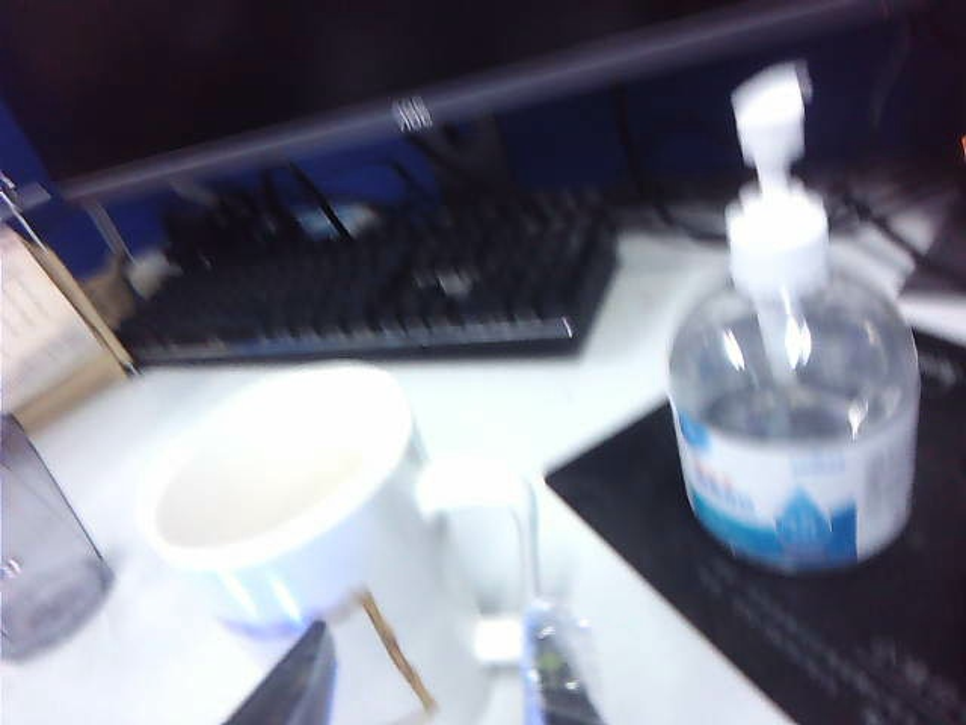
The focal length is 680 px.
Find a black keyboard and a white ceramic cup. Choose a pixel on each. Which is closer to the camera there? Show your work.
Black keyboard: pixel (504, 275), depth: about 44.4 cm
White ceramic cup: pixel (299, 499), depth: about 24.3 cm
Comparison: 24.3 < 44.4
Closer: white ceramic cup
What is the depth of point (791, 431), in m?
0.23
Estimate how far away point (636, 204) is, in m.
0.58
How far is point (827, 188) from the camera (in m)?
0.51
